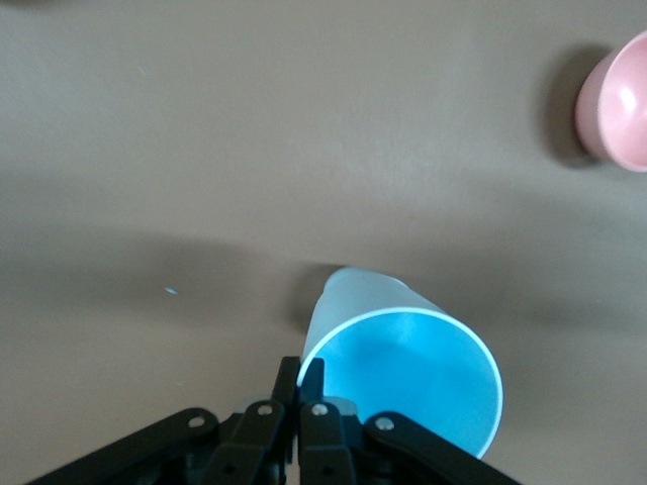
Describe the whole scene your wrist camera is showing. A light blue cup with a brighter blue inside is right by your black gripper fingers at the bottom of the view. A pink cup or bowl is partly visible at the upper right. Both are on a plain greyish surface with soft shadows across it.
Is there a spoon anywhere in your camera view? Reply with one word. No
What distance is the surface at x=255, y=348 from the camera at? Measure in meters. Digits only. 0.395
Tell me how far into the scene the sky-blue cup near x=404, y=365 sits, measured from the camera. Measure in meters. Digits only. 0.215
Give me the depth of the surface at x=173, y=46. Measure in meters. Digits only. 0.329
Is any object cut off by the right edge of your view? Yes, a pink one is.
does the surface at x=373, y=395 sit closer to the lens than the surface at x=192, y=389 does
Reply YES or NO. YES.
